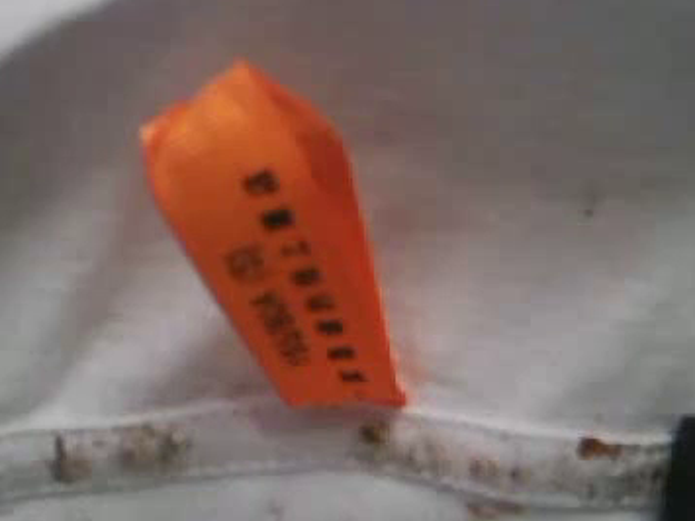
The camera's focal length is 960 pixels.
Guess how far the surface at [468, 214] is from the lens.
Approximately 109 mm.
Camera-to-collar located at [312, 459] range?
It's about 119 mm away.
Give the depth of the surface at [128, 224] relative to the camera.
Depth: 107 mm.
